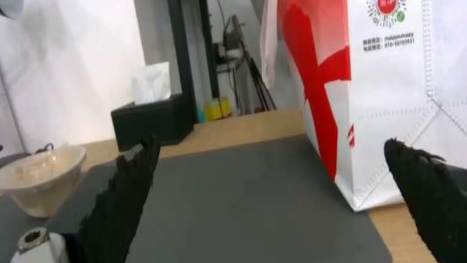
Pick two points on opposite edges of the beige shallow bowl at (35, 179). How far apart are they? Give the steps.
Real size ≈ 15.2 cm
Edges: (17, 203), (62, 146)
Size in the image = √((62 − 17)² + (203 − 146)²) = 73 px
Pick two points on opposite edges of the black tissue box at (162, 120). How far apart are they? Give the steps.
Real size ≈ 23.2 cm
Edges: (114, 130), (193, 115)
Size in the image = √((193 − 114)² + (130 − 115)²) = 80 px
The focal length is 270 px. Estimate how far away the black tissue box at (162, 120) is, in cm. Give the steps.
Depth = focal length × real size ÷ size in the image = 270 × 23.2 ÷ 80 = 78.3 cm
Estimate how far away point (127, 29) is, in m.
0.892
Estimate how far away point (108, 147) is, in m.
0.885
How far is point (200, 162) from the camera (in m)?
0.618
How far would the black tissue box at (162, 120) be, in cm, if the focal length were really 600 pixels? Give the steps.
Depth = focal length × real size ÷ size in the image = 600 × 23.2 ÷ 80 = 174.0 cm
